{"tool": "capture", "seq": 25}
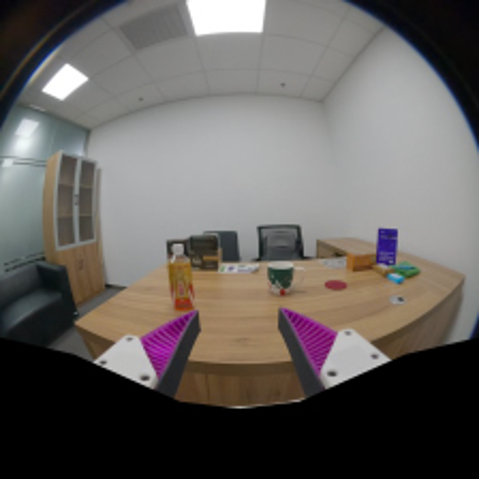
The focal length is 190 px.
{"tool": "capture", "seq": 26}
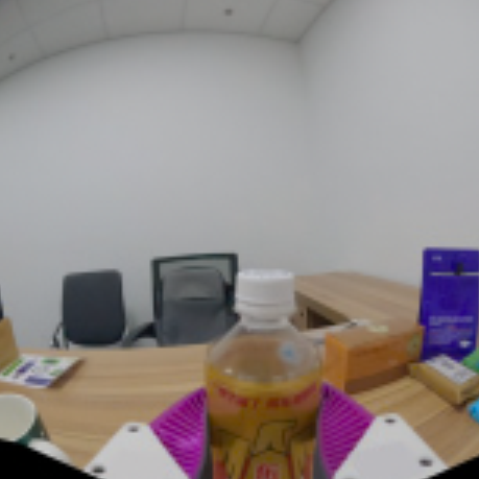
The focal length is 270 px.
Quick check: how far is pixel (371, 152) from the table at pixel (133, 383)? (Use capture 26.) ~134 cm.
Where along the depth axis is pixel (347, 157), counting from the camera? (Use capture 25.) ~165 cm.
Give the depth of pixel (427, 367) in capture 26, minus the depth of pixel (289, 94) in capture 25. -152 cm.
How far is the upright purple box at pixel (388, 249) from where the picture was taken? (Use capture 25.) ~71 cm.
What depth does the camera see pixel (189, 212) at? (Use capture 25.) ~202 cm.
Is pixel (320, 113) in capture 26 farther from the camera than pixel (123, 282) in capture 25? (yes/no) No.
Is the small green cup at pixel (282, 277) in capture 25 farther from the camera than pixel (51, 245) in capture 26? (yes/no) No.
